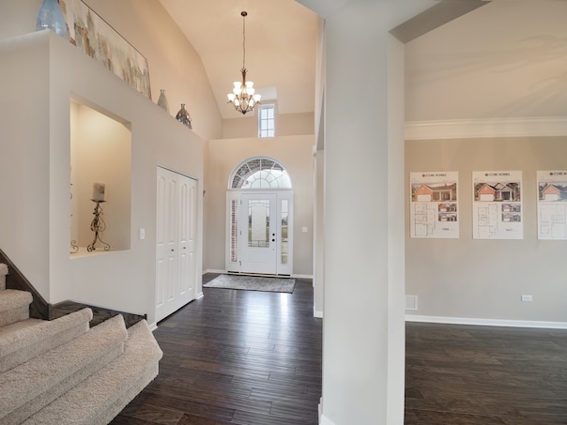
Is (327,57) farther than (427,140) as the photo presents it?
No

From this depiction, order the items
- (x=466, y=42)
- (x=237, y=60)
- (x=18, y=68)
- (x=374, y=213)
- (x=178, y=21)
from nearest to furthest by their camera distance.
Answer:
(x=374, y=213) → (x=18, y=68) → (x=466, y=42) → (x=178, y=21) → (x=237, y=60)

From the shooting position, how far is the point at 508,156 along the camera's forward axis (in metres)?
3.21

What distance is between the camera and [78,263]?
2.02 meters

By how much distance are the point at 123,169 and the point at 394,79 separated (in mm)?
2857

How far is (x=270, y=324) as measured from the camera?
311cm

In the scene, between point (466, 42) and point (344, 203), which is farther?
point (466, 42)

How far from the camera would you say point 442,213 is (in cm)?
327

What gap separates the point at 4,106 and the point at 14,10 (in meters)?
1.24

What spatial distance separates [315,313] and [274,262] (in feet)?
8.29

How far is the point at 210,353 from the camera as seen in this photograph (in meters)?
2.40

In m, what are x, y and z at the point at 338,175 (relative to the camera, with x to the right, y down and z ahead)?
(0.34, -0.23, 1.44)

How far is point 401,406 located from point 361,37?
7.04ft

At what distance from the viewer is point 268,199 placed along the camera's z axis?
5898 mm

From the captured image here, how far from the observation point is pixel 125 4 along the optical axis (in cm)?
351

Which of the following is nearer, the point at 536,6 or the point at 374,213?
the point at 374,213

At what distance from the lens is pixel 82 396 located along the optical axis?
4.91 feet

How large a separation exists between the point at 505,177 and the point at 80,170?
5.56 metres

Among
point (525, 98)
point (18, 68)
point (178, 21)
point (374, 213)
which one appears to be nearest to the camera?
point (374, 213)

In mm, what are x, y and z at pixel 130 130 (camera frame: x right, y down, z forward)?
(-1796, -958, 2621)

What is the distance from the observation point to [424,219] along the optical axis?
330 centimetres

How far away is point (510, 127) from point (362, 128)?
322 cm

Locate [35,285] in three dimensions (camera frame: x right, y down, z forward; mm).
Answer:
(-2044, 602, 1813)
